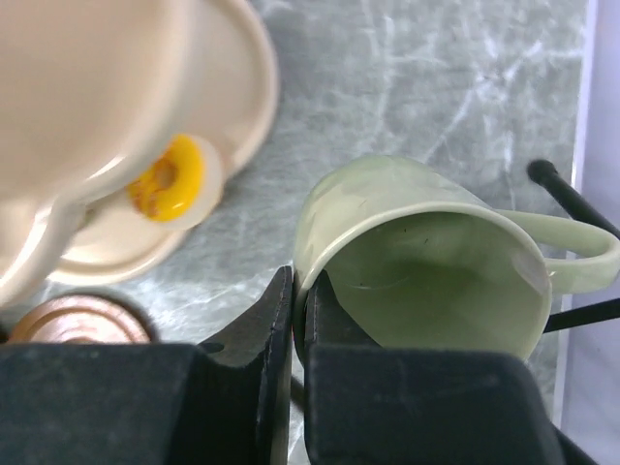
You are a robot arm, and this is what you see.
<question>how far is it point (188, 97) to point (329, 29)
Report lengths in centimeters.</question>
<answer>18.5 centimeters</answer>
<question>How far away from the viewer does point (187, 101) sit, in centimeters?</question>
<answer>14.6 centimeters</answer>
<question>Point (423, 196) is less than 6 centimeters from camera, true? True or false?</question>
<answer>false</answer>
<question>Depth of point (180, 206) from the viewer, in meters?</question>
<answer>0.247 meters</answer>
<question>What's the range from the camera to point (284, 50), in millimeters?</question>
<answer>286 millimeters</answer>
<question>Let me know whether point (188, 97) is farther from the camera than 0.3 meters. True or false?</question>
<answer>false</answer>
